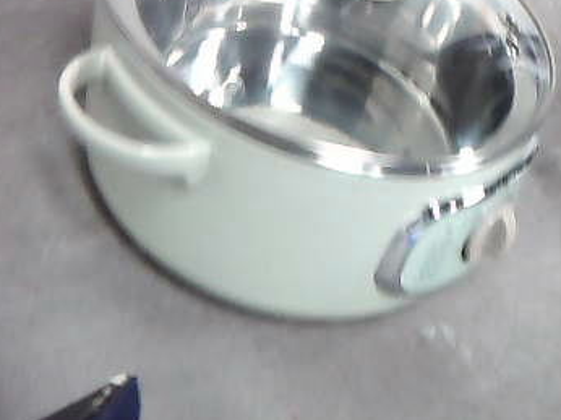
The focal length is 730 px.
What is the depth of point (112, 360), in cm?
37.2
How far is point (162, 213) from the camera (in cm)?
35.9
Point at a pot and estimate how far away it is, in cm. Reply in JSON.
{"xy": [315, 85], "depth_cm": 47.0}
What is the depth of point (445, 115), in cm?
45.4
